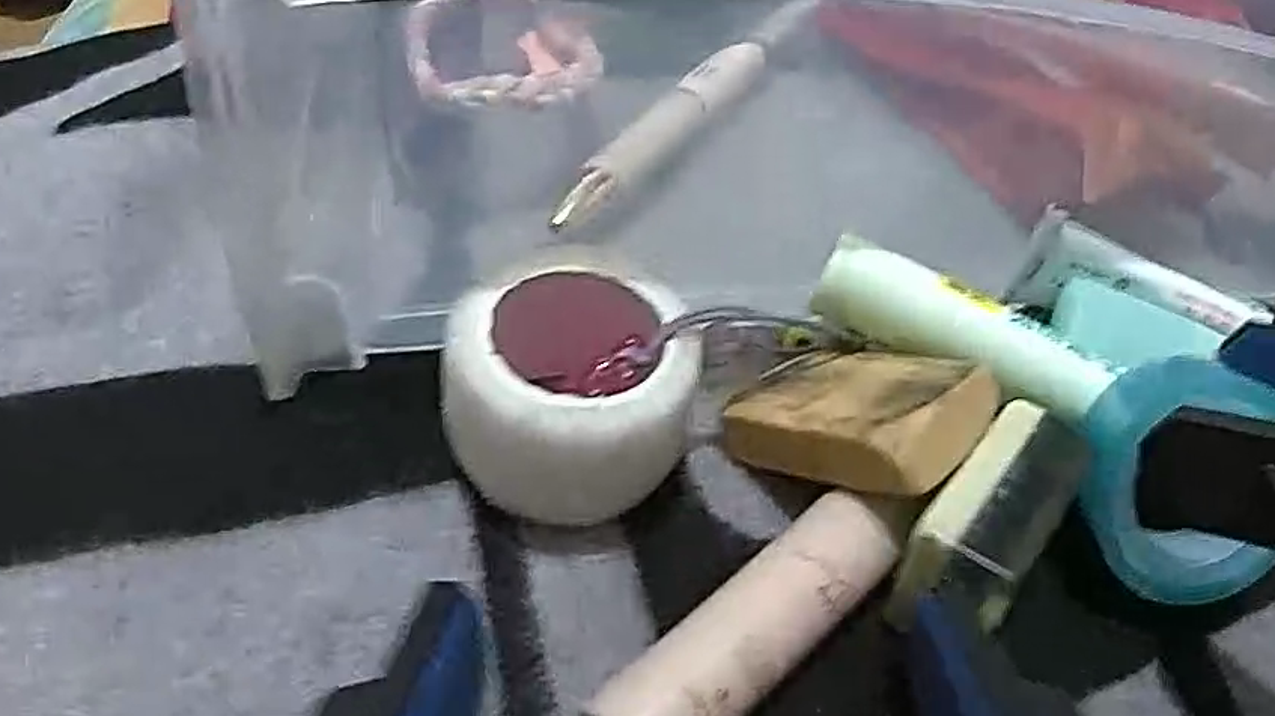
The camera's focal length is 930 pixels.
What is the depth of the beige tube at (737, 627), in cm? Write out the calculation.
Actual size ~ 1.4 cm
Endpoints: (709, 598), (785, 675)
Size in the image = sqrt((785 - 709)**2 + (675 - 598)**2) = 108 px
Distance from the camera = focal length * actual size / size in the image = 930 * 1.4 / 108 = 12.1 cm
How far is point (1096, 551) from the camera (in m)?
0.15
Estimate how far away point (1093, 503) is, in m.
0.13
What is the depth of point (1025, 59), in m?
0.14
